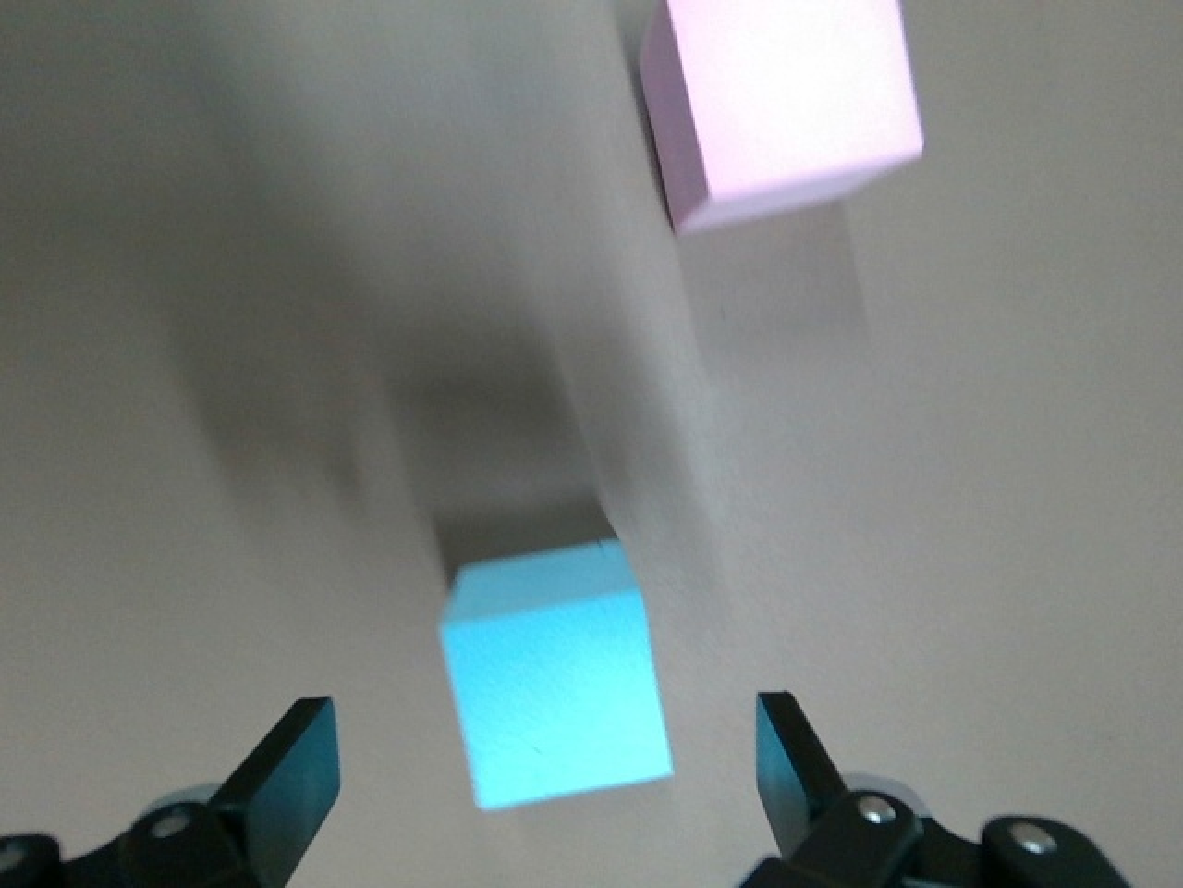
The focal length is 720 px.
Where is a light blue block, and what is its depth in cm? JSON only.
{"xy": [544, 633], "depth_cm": 19.6}
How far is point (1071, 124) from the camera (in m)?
0.255
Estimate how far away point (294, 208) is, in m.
0.241
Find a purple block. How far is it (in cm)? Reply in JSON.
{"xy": [782, 100], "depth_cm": 19.0}
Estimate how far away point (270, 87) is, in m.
0.235
